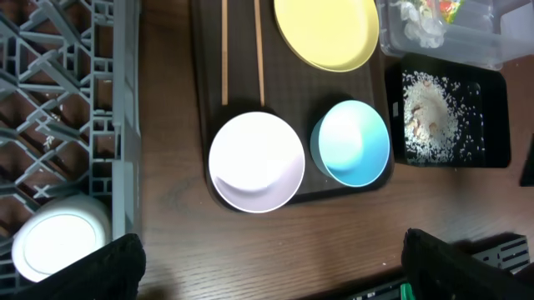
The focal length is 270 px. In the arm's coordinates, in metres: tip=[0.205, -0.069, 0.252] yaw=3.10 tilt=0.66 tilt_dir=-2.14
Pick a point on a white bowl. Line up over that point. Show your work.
White bowl: pixel (256, 162)
Spot straight below the gripper: (190, 196)
Gap right in the picture ≈ 0.083 m
Gap up in the picture ≈ 0.043 m
Picture right, in the arm's axes = (cos(yaw), sin(yaw)) = (cos(3.10), sin(3.10)) = (-0.999, 0.042)
Picture up, in the arm's axes = (-sin(yaw), cos(yaw)) = (-0.042, -0.999)
Move = gap right × picture right + gap up × picture up = 0.083 × (-0.999, 0.042) + 0.043 × (-0.042, -0.999) = (-0.085, -0.039) m
New position = tip + move = (0.205, -0.069) + (-0.085, -0.039) = (0.120, -0.108) m
Distance to move = √((-0.085)² + (-0.039)²) = 0.094 m
Lined up already (within 0.02 m)? 0.094 ≥ 0.02, so no
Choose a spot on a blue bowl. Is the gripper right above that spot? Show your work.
Blue bowl: pixel (349, 142)
Spot straight below the gripper: (190, 196)
Gap right in the picture ≈ 0.229 m
Gap up in the picture ≈ 0.079 m
Picture right, in the arm's axes = (cos(yaw), sin(yaw)) = (cos(3.10), sin(3.10)) = (-0.999, 0.042)
Picture up, in the arm's axes = (-sin(yaw), cos(yaw)) = (-0.042, -0.999)
Move = gap right × picture right + gap up × picture up = 0.229 × (-0.999, 0.042) + 0.079 × (-0.042, -0.999) = (-0.232, -0.069) m
New position = tip + move = (0.205, -0.069) + (-0.232, -0.069) = (-0.027, -0.138) m
Distance to move = √((-0.232)² + (-0.069)²) = 0.242 m
Lined up (within 0.02 m)? 0.242 ≥ 0.02, so no
